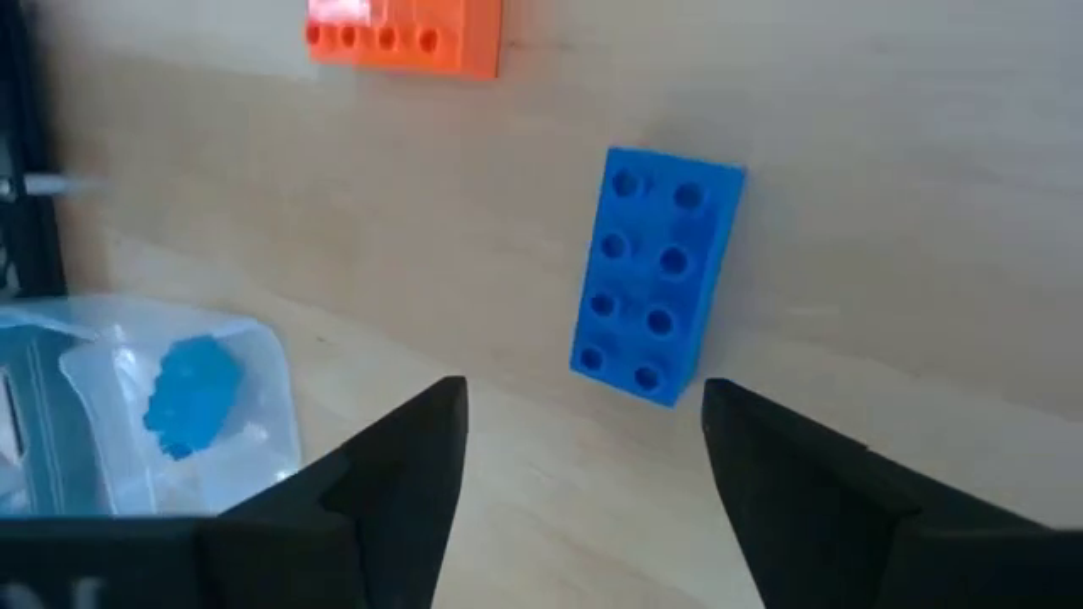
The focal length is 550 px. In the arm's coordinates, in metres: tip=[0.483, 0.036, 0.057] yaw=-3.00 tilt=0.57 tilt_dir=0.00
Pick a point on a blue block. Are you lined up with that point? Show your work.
Blue block: pixel (659, 274)
Spot straight below the gripper: (665, 333)
Offset right in the picture ≈ -0.003 m
Offset up in the picture ≈ 0.016 m
Picture right, in the arm's axes = (cos(yaw), sin(yaw)) = (cos(-3.00), sin(-3.00)) = (-0.990, -0.141)
Picture up, in the arm's axes = (-sin(yaw), cos(yaw)) = (0.141, -0.990)
Move = offset right × picture right + offset up × picture up = -0.003 × (-0.990, -0.141) + 0.016 × (0.141, -0.990) = (0.005, -0.015) m
Goal = tip + move = (0.483, 0.036) + (0.005, -0.015) = (0.488, 0.021) m
Distance to move = √(0.005² + (-0.015)²) = 0.016 m
Lined up (within 0.02 m)? 0.016 < 0.02, so yes
